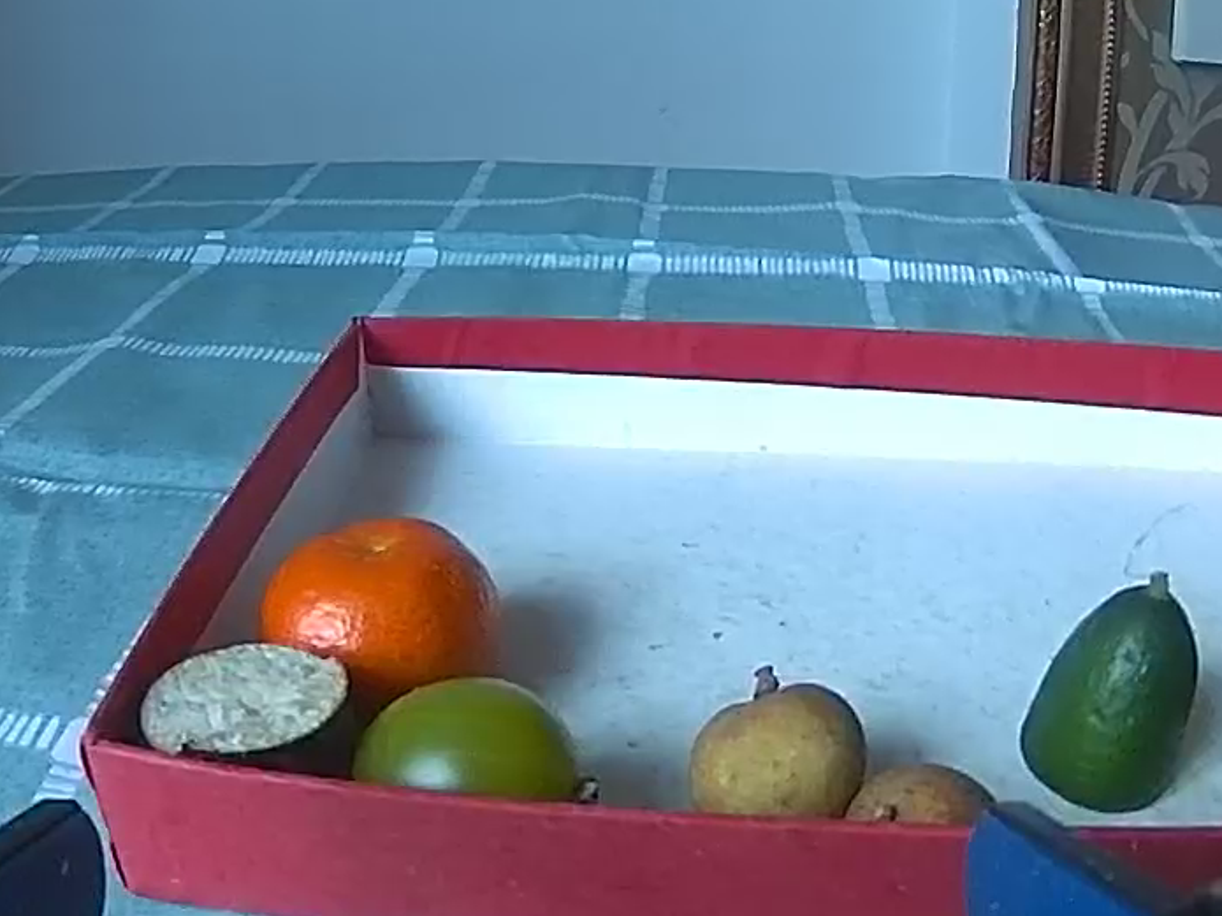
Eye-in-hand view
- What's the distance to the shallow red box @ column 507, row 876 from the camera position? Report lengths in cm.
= 18.7
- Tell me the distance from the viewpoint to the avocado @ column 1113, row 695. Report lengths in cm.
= 21.1
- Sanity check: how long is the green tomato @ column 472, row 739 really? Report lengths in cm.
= 3.1
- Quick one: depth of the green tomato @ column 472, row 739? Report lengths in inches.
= 7.6
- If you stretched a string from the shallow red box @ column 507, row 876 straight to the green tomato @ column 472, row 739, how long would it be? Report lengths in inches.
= 0.8
